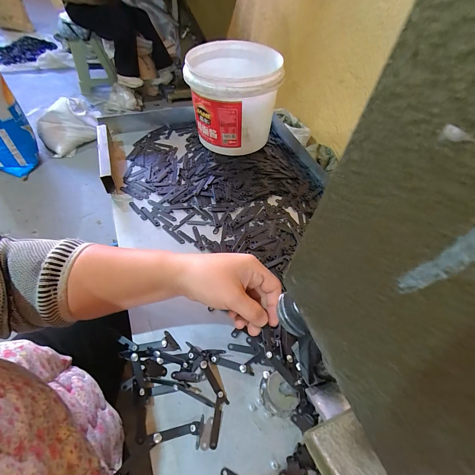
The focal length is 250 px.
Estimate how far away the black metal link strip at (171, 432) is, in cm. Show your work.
Edges: (148, 440), (201, 427)
Physical size ≈ 5.7 cm
Apparent size = sqrt((201 - 148)^2 + (440 - 427)^2) = 55 px
Depth = focal length * physical size / apparent size = 250 * 5.7 / 55 = 25.9 cm
